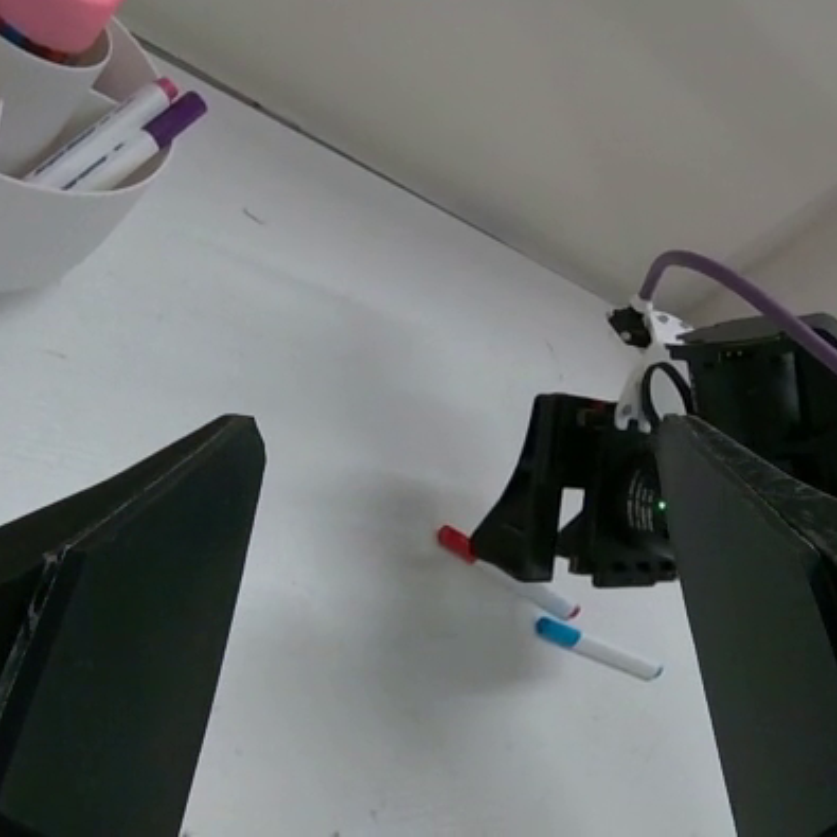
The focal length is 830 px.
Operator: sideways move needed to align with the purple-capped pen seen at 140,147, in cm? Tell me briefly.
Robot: Best guess: 15.1 cm to the left.
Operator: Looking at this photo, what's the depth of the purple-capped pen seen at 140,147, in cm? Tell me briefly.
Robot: It's roughly 37.3 cm from the lens.
